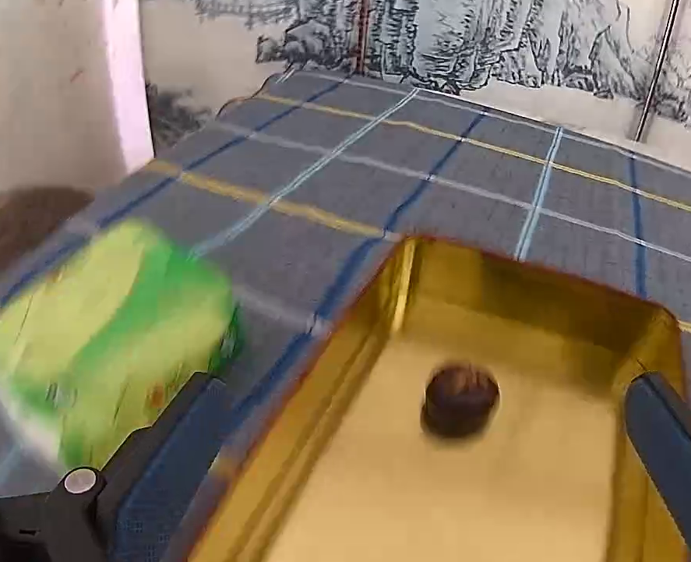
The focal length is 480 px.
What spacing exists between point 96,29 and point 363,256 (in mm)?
880

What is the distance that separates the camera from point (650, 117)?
64.4cm

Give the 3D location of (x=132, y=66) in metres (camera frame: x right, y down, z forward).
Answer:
(-0.482, -0.443, 0.897)

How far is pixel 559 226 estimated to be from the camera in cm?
38.8

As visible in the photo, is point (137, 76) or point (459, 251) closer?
point (459, 251)

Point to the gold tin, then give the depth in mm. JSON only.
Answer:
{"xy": [534, 308], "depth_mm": 284}

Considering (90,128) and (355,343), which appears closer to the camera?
(355,343)

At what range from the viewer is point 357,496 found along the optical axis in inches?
8.36

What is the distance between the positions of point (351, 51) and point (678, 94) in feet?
1.838

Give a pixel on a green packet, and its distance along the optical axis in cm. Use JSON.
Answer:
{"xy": [96, 334], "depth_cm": 20.4}

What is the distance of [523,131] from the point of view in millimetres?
550

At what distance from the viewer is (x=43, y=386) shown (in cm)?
19.2

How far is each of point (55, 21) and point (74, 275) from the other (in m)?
0.823

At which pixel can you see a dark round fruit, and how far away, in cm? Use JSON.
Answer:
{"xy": [460, 400], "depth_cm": 23.1}

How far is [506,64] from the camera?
682 millimetres

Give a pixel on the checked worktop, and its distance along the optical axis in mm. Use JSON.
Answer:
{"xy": [586, 194], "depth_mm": 437}

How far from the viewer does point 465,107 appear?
601 millimetres

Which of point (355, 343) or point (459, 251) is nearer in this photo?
point (355, 343)

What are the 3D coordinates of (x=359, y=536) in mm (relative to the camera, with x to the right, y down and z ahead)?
(2, 116, 197)

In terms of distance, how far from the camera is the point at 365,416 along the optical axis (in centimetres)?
24.7

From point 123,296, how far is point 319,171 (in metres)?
0.264
